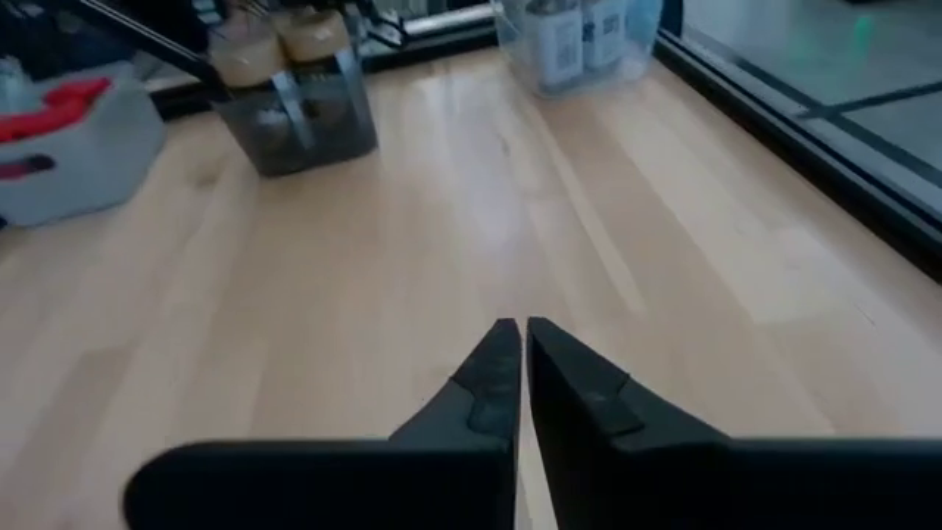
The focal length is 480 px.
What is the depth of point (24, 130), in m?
0.44
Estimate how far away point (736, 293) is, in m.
0.27
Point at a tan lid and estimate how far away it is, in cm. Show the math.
Pixel: (315, 37)
Opposite edges: (283, 43), (344, 28)
Span in pixels = √((344 - 283)² + (43 - 28)²) = 63 px
Actual span ≈ 5.4 cm
Depth = focal length × actual span / span in pixels = 480 × 5.4 / 63 = 41.1 cm
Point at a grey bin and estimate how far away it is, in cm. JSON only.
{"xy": [103, 152], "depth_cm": 45.9}
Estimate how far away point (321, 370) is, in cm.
27.9
